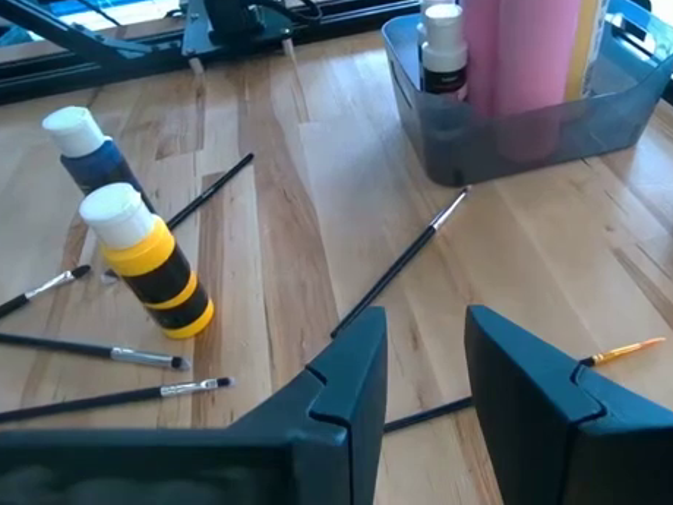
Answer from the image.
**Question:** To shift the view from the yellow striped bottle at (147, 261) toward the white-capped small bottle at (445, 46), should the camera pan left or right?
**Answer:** right

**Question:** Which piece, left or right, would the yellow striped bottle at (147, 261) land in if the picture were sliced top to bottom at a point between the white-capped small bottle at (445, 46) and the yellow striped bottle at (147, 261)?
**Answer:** left

